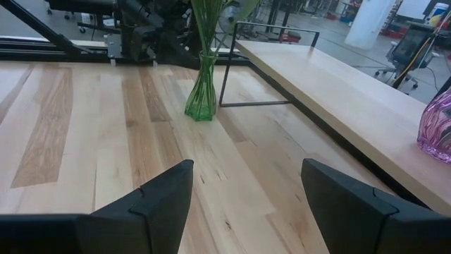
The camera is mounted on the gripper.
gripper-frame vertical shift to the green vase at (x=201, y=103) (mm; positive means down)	+57
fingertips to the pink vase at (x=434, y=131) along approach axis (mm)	96
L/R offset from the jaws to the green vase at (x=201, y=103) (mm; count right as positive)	-61
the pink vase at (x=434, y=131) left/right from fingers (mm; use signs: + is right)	+178
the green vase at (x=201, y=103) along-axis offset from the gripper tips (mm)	342
